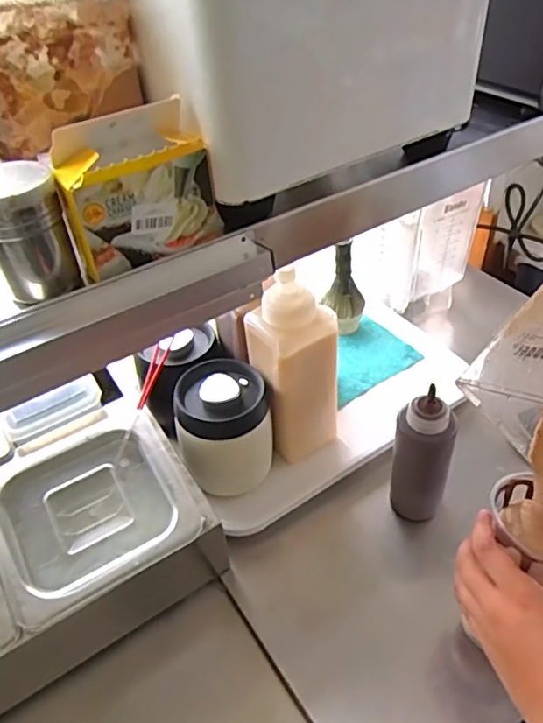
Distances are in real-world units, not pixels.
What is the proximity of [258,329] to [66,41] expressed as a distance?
313 mm

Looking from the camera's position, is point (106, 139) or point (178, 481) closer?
point (106, 139)

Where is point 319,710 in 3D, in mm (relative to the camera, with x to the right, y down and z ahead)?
(42, 308, 498)

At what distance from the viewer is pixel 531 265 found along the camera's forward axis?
1.035m

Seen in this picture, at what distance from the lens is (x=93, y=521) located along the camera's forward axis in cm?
54.8

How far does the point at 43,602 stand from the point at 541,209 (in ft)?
3.502

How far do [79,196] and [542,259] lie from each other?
911 millimetres

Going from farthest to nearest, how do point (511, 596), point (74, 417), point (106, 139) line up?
point (74, 417) → point (511, 596) → point (106, 139)

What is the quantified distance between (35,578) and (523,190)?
36.48 inches

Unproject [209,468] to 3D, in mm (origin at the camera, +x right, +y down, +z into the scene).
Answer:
(-71, 123, 647)

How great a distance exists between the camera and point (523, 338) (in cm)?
36.9

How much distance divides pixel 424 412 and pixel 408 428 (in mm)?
26

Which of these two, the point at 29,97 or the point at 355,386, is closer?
the point at 29,97

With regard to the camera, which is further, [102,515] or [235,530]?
[235,530]

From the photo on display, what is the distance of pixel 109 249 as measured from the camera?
366 millimetres

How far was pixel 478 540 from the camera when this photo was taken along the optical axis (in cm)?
44.0

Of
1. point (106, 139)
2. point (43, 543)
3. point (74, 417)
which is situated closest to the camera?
point (106, 139)

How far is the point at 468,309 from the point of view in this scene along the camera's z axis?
0.880m

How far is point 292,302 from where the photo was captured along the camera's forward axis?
56.8 cm

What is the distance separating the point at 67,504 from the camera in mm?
553

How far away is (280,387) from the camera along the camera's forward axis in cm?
60.0

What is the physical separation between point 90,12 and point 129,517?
41.1 cm

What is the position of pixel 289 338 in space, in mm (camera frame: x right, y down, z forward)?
(18, -23, 567)
